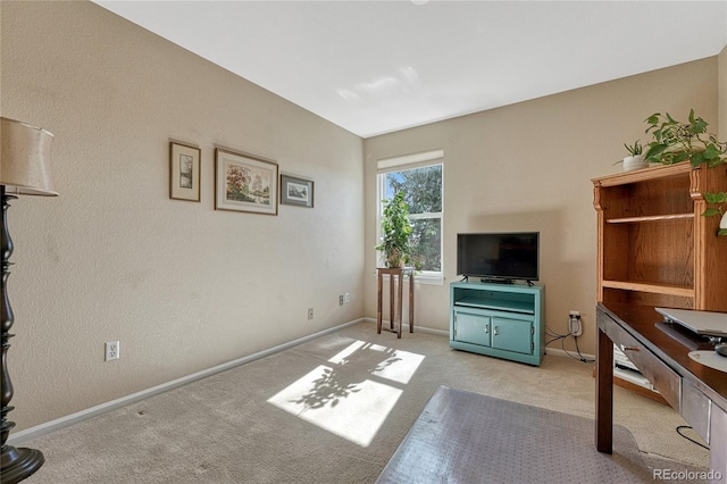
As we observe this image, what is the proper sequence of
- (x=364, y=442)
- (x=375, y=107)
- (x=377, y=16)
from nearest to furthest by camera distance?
(x=364, y=442), (x=377, y=16), (x=375, y=107)

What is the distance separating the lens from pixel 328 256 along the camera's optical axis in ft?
12.3

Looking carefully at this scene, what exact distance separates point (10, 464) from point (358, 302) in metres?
3.27

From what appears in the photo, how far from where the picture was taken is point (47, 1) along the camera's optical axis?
5.71 feet

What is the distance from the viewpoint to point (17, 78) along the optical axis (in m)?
1.65

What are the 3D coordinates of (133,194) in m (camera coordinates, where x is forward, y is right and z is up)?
(2.10, -1.58, 0.32)

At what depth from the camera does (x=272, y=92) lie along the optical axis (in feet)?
9.96

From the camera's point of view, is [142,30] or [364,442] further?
[142,30]

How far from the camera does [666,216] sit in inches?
80.5

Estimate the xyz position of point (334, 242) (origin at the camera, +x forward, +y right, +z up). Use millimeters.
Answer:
(3832, -364, -7)

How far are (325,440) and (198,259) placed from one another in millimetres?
1665

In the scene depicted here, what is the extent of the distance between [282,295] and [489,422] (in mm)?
2186

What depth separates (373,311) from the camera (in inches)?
169

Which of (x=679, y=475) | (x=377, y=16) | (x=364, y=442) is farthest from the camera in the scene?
(x=377, y=16)

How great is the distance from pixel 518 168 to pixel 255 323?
3104 millimetres

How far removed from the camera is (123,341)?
80.4 inches

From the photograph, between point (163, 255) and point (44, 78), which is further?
point (163, 255)

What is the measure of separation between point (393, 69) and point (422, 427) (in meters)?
2.65

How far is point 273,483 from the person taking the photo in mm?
1395

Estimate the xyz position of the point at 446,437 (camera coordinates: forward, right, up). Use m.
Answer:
(1.43, 0.39, -0.92)

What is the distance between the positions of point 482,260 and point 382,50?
219cm

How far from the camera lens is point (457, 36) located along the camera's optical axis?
7.23 ft

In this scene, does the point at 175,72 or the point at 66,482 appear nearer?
the point at 66,482
